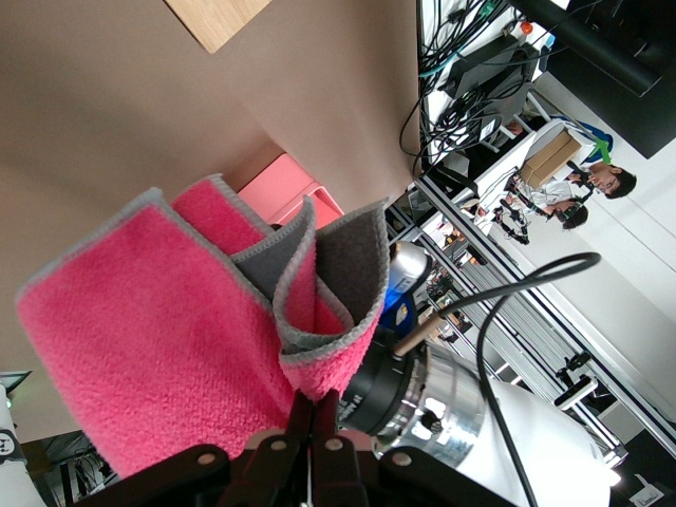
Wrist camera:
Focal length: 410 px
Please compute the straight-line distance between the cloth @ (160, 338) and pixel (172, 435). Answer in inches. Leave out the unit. 1.7
